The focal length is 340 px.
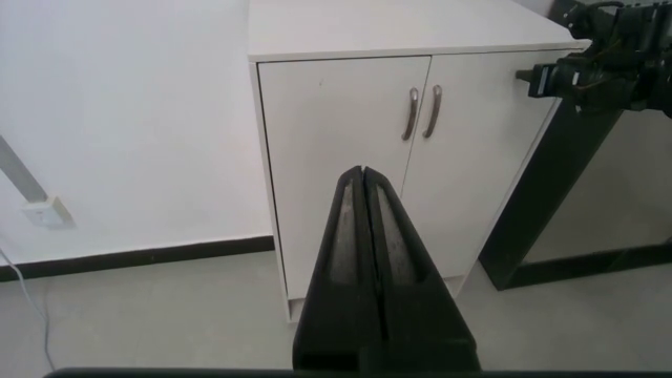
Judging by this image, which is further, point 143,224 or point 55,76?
point 143,224

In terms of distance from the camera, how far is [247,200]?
3.408 ft

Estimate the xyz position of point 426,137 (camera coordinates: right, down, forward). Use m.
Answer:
(0.157, -0.096, 0.604)

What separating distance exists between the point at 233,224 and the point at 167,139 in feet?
1.15

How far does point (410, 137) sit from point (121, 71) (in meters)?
0.62

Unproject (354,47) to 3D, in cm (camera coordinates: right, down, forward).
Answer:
(2.4, -20.0, 47.9)

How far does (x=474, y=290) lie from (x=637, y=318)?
1.730 ft

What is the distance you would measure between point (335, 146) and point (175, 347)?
791 mm

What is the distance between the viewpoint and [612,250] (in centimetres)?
112.4

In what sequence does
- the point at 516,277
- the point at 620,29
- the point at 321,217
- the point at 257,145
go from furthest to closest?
1. the point at 516,277
2. the point at 257,145
3. the point at 321,217
4. the point at 620,29

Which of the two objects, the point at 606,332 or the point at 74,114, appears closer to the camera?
the point at 74,114

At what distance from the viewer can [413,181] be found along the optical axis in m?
0.69

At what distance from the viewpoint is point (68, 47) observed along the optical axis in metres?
0.68

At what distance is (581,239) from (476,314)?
381mm

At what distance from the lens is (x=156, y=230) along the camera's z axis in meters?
1.06

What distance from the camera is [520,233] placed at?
39.13 inches

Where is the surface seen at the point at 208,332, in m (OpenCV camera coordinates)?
(-0.375, 0.409, 1.006)

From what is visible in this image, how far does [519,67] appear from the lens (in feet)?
1.82

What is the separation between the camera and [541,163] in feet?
2.92

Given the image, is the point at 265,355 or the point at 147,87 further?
the point at 265,355

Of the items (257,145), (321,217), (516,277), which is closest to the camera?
(321,217)

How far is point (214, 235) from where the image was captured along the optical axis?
1.12 m

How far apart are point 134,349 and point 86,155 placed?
54.8cm
